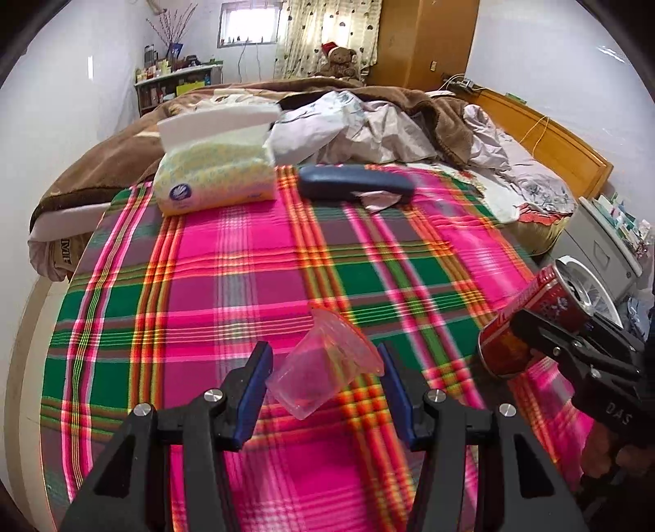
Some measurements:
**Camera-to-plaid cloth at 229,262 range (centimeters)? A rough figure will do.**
Roughly 20cm from the viewpoint.

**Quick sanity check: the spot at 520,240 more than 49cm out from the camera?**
yes

